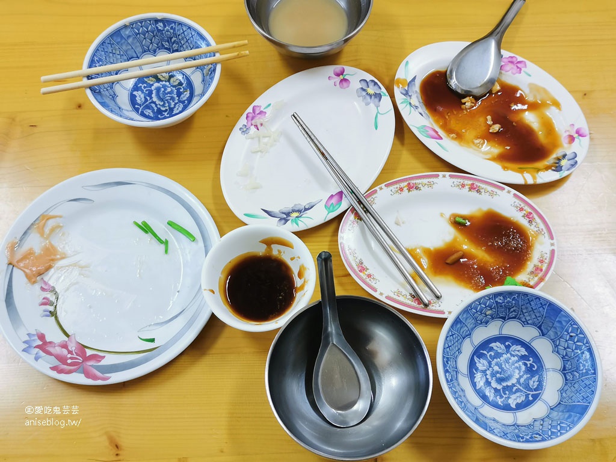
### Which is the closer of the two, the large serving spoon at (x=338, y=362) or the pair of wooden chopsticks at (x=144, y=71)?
large serving spoon

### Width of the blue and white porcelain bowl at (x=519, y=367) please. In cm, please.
14

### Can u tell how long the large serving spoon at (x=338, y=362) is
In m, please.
0.14

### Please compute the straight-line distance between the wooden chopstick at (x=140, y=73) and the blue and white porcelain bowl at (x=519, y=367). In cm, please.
45

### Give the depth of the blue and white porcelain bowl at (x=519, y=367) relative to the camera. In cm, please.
44

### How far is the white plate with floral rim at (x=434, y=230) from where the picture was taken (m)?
0.48

